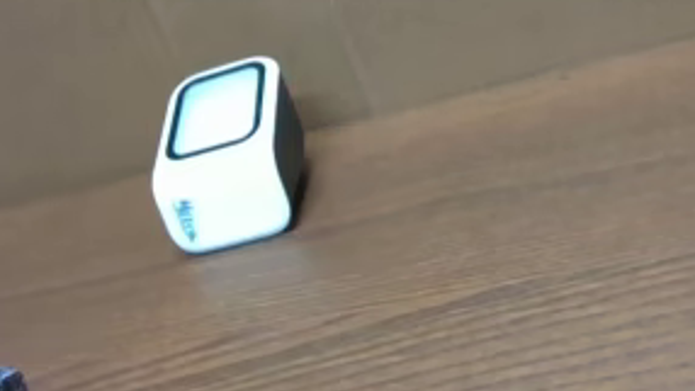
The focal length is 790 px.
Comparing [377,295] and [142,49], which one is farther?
[142,49]

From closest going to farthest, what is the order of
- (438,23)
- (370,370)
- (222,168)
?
(370,370) → (222,168) → (438,23)

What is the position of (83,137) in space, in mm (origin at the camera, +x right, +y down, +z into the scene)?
(-244, -56, 754)

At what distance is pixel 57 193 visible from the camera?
2.620ft

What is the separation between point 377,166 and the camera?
23.02 inches

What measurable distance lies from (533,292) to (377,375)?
0.088 meters

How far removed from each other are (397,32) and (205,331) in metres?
0.286

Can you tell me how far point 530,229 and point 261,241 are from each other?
192 millimetres

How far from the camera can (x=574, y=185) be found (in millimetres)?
468

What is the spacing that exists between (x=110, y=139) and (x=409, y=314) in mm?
428

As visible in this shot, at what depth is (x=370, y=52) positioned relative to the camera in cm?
64.4

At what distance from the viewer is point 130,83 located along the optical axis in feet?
2.328

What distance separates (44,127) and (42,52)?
0.079 m

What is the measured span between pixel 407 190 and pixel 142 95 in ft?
0.975

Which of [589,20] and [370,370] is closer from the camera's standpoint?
[370,370]

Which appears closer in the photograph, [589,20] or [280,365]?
[280,365]

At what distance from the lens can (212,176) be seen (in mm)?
531

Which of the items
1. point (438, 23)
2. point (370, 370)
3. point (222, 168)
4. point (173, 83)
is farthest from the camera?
point (173, 83)

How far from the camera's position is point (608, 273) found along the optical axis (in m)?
0.392

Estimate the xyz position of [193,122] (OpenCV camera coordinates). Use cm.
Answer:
(-10.9, -5.3, 57.2)

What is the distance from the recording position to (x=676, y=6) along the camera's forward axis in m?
0.571

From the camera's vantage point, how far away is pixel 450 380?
0.372 meters

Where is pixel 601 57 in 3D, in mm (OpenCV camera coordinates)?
(202, -110, 605)
